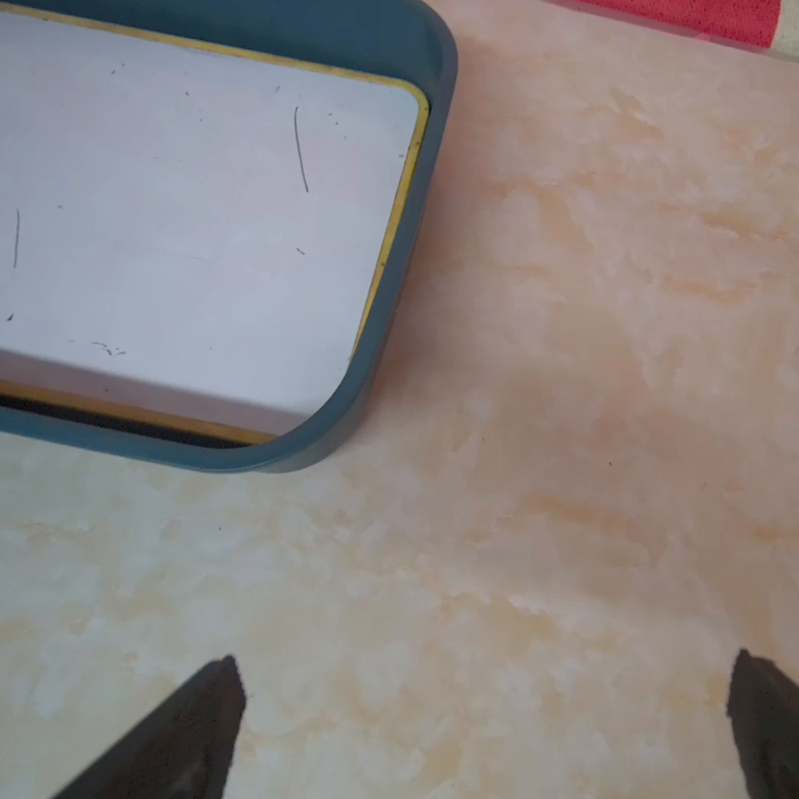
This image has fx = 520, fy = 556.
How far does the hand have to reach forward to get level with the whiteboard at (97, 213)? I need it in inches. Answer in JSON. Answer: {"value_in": 8.4}
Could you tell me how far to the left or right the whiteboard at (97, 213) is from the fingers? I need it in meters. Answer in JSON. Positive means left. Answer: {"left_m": 0.197}
